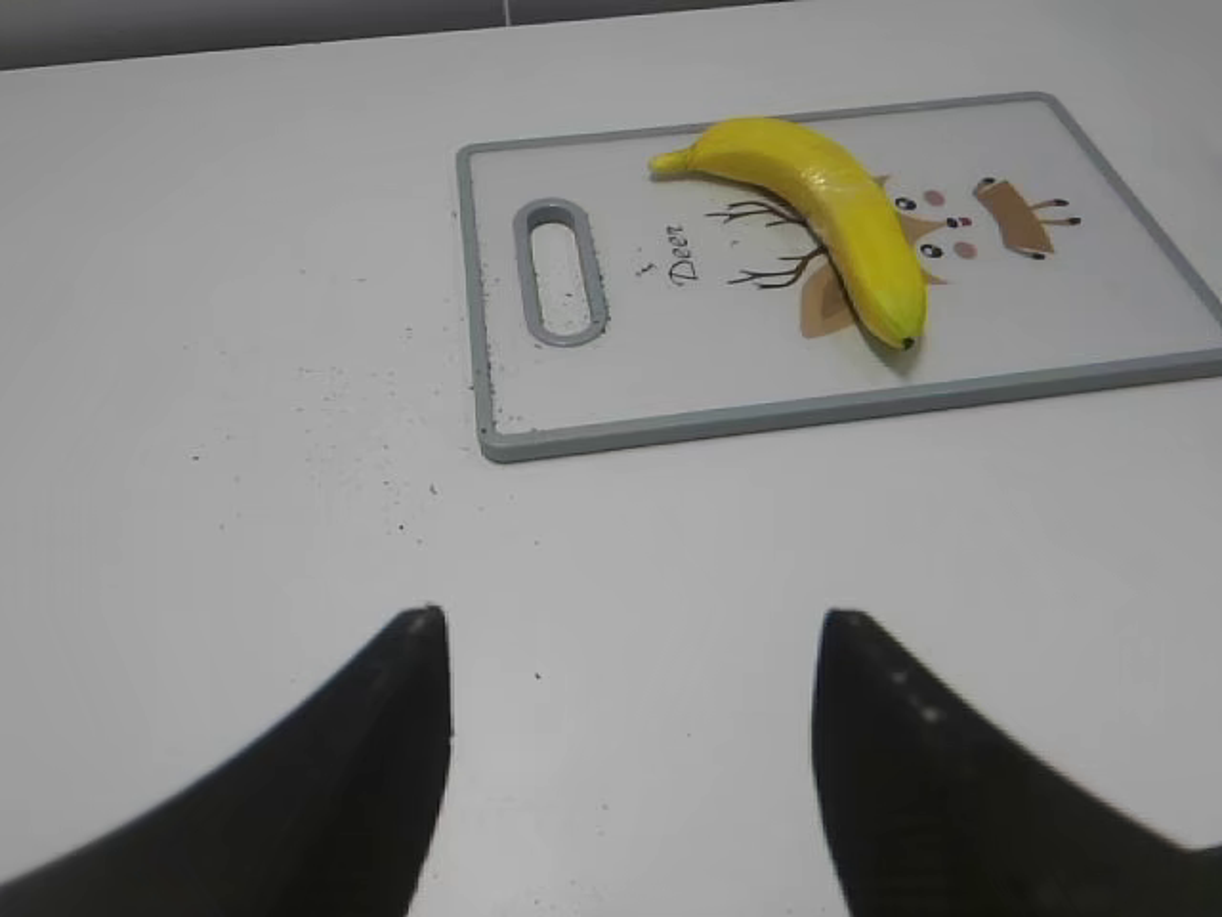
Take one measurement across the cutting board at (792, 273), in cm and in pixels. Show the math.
Actual size ≈ 35.5 cm
Edge pixels: (467, 305), (1169, 238)
Apparent size = √((1169 − 467)² + (305 − 238)²) = 705 px
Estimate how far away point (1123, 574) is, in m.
0.368
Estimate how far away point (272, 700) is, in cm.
34.6
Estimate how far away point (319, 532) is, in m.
0.392
